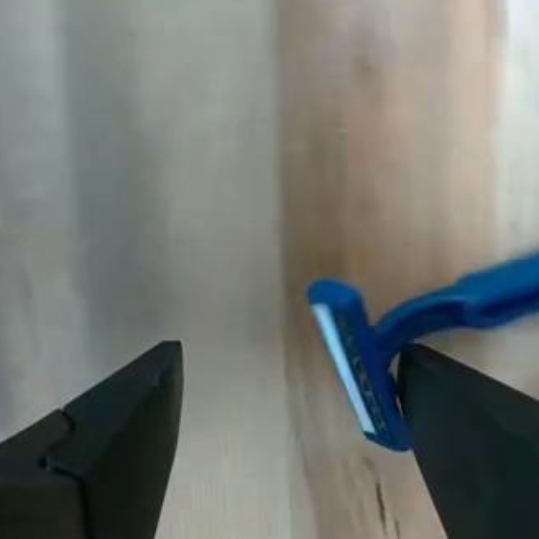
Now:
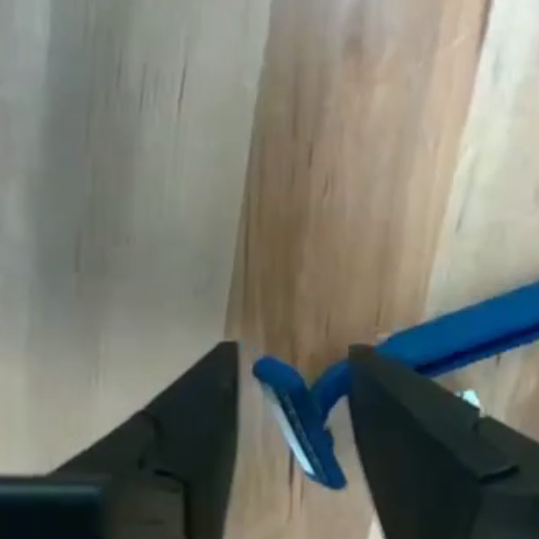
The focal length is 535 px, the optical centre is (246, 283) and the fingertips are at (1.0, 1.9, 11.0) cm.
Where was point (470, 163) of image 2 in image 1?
[511, 159]
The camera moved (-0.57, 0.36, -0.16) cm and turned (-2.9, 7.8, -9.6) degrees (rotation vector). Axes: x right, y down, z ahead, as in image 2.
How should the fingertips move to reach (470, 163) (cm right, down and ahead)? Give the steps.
Same point in image 1: (511, 159)
Lens distortion: small
Corrected for the turn = (511, 159) rotated by (2.9, -7.8, 9.6) degrees = (446, 176)
Shift in x = 446 − 470 = -24 px
Pixels from centre = 446 − 246 = 200 px
Depth = (focal length × move right − pixels from centre × move ahead) / shift = (535 × (-0.57) − 200 × (-0.16)) / (-24) = (-304.95 − (-32)) / (-24) = -272.95 / (-24) = 11.4 cm
Right of the camera = (x − centre x) × depth / focal length = (470 − 246) × 11.4 / 535 = 4.8 cm
Down from the camera = (y − centre y) × depth / focal length = (163 − 283) × 11.4 / 535 = -2.6 cm
Offset = (right, down, depth) − fingertips = (4.8, -2.6, 11.4) − (1.0, 1.9, 11.0) = (3.8, -4.5, 0.4) cm
Is that point where the fingertips would close? no
